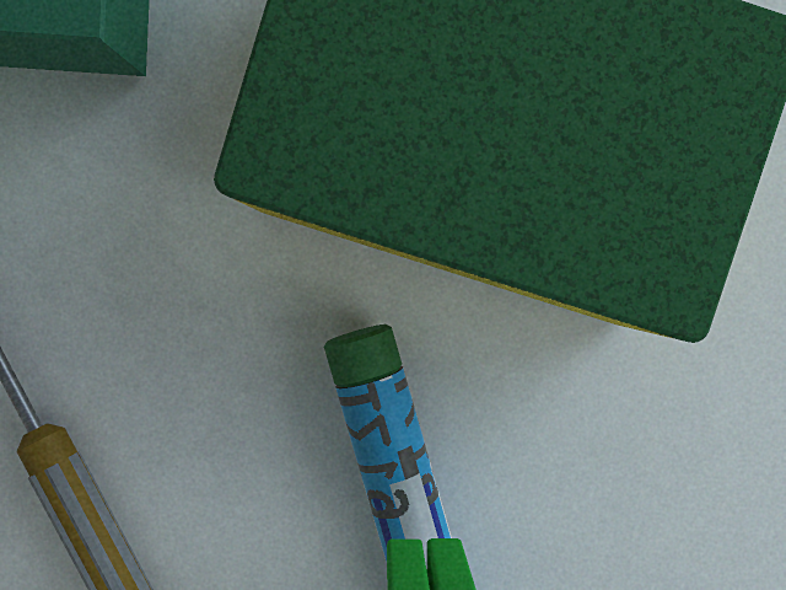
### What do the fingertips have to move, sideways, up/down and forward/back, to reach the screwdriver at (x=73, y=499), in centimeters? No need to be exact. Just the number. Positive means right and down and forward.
(-9, -1, 2)

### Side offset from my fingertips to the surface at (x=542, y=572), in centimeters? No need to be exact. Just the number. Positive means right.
3

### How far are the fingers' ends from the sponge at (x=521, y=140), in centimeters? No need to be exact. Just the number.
9

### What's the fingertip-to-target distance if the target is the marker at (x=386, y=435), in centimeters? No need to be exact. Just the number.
3

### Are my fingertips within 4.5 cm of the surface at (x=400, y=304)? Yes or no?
no

